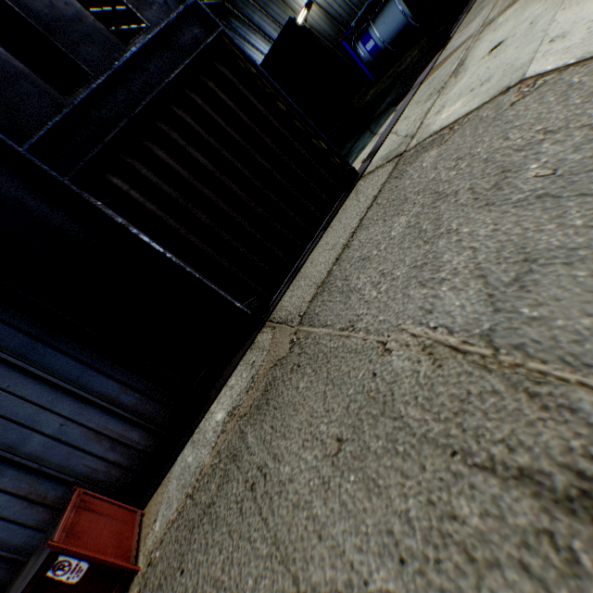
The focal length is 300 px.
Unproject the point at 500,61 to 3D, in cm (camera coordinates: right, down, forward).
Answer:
(360, -414, 523)

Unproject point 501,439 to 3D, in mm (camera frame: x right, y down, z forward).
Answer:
(1228, 857, 1774)

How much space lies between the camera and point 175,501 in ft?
15.0

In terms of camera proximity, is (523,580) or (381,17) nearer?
(523,580)

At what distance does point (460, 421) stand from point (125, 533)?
5354 millimetres

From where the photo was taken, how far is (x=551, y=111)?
3.56 metres

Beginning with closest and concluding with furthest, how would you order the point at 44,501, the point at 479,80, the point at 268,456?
the point at 268,456 < the point at 44,501 < the point at 479,80

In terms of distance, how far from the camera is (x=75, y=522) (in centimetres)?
423

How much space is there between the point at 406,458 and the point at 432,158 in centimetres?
470

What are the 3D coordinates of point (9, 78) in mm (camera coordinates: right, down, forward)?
(-4685, -3565, 4844)

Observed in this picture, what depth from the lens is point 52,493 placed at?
5086 millimetres

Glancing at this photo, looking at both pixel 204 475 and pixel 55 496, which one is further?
pixel 55 496

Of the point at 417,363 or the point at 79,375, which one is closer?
the point at 417,363

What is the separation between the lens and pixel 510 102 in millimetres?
4098

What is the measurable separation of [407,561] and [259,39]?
2967 cm

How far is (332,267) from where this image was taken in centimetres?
545

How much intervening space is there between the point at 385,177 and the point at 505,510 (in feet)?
19.4

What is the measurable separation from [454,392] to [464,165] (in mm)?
3294

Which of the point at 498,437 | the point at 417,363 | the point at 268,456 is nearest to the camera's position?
the point at 498,437

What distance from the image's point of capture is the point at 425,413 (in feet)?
7.39

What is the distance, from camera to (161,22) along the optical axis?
5.85 m

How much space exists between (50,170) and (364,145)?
27.4ft

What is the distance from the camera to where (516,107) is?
156 inches
